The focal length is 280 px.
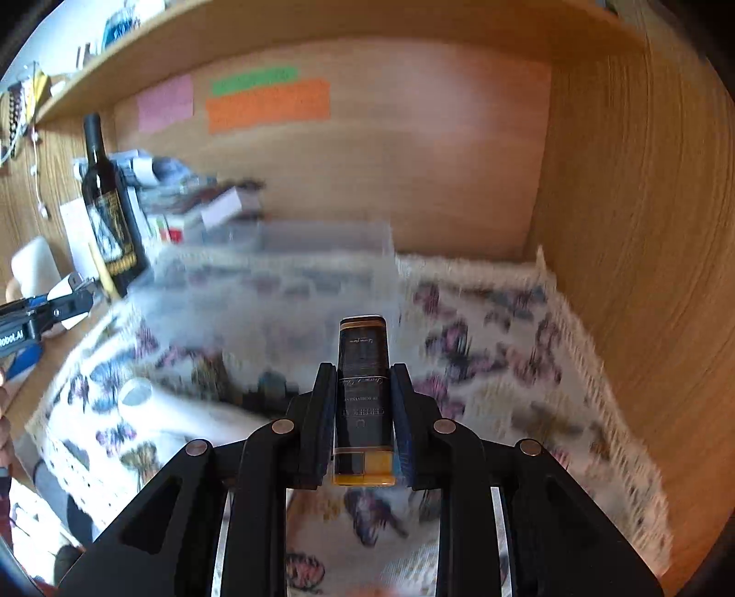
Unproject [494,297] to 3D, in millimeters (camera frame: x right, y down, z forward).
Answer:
(167, -8, 326)

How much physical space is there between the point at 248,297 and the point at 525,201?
41.3 centimetres

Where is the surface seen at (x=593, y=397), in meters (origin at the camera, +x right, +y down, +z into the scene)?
(0.221, 0.089, 0.191)

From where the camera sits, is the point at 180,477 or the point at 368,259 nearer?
the point at 180,477

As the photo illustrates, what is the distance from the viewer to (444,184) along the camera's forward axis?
0.370 meters

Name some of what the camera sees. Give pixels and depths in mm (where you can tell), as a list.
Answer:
- clear box [321, 276]
- cloth [495, 368]: 238 mm

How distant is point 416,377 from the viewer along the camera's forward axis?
0.768ft

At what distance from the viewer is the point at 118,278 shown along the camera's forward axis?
304 mm

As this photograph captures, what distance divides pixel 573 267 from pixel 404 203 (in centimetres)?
25.2

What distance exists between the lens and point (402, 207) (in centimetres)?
40.1

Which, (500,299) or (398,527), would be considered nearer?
(398,527)

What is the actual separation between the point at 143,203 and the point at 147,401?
0.995ft

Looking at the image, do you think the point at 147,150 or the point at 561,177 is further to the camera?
the point at 147,150

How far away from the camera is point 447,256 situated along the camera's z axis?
0.434m

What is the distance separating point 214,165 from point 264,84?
16.0 centimetres

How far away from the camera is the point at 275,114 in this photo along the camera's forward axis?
0.334 meters

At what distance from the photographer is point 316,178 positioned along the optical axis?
1.282ft

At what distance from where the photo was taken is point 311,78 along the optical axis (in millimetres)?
298
